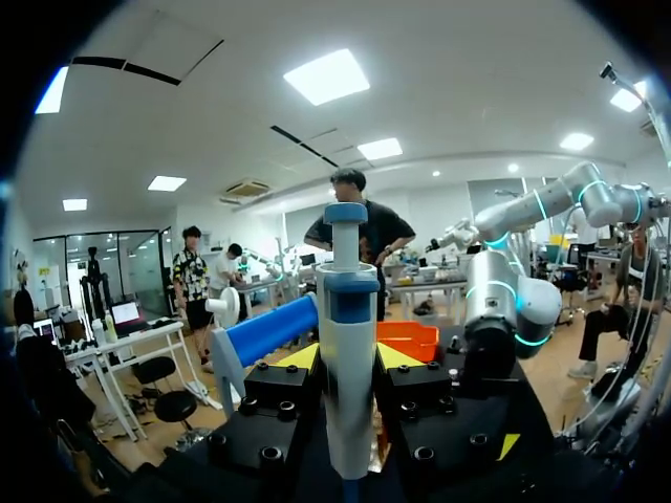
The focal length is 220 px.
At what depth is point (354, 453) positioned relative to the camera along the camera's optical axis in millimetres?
78

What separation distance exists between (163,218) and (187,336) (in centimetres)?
310.1

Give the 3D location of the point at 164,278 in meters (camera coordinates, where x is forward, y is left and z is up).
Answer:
(4.199, 4.558, -0.397)

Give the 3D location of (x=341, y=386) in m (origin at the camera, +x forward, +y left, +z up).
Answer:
(0.083, 0.002, -0.052)

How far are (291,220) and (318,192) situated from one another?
6.485ft

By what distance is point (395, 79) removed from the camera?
4.915 feet

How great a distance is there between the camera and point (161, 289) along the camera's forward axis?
4.194 meters

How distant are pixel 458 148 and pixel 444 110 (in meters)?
1.316

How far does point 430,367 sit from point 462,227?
9.634ft

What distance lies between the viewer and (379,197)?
5421 mm

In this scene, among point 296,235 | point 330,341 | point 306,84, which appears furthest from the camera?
point 296,235

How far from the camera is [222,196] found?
4036 mm

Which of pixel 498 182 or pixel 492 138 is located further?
pixel 498 182

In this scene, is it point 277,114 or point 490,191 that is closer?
point 277,114

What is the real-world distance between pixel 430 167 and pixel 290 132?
272.0 centimetres

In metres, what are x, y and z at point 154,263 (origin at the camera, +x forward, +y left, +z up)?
(4.069, 4.817, -0.029)

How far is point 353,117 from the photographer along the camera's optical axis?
2.193 meters

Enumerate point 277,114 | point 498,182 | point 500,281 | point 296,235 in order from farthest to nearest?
point 296,235
point 498,182
point 277,114
point 500,281

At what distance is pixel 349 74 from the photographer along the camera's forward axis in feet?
4.462

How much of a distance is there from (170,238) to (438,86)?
224.05 inches

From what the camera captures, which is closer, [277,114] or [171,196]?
[277,114]

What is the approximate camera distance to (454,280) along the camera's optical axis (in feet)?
5.925

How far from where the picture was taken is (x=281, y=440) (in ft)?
0.159
